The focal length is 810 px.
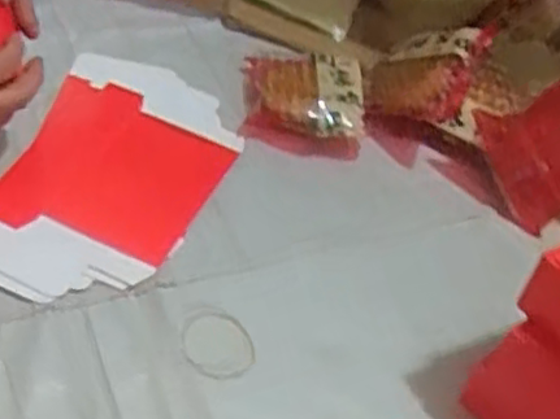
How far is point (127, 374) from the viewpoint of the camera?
511mm

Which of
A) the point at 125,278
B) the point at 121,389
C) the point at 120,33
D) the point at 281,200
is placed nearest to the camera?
the point at 121,389

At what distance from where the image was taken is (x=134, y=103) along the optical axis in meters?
0.702

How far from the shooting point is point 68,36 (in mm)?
764

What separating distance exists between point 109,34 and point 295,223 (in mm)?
305

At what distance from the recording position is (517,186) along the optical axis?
68.1 centimetres

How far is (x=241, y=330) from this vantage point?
55.3 centimetres

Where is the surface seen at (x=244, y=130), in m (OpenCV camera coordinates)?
(-0.031, -0.069, 0.710)

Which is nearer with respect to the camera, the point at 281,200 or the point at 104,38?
the point at 281,200

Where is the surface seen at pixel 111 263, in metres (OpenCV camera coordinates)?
(-0.120, 0.039, 0.566)

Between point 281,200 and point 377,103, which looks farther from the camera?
point 377,103

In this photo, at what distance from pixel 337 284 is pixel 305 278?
2.3 cm

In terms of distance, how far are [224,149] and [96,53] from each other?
0.556 feet

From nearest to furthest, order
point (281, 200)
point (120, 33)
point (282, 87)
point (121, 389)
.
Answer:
point (121, 389) < point (281, 200) < point (282, 87) < point (120, 33)

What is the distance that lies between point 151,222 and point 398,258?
202mm

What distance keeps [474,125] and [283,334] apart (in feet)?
0.909

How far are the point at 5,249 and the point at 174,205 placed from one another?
0.162m

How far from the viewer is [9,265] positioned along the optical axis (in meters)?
0.548

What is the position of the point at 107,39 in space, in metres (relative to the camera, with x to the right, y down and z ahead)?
(-0.170, -0.169, 0.785)

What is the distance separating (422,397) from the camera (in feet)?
1.777

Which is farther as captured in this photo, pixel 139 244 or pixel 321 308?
pixel 139 244

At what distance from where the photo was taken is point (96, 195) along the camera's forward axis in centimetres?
66.0

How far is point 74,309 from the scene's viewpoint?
0.541m
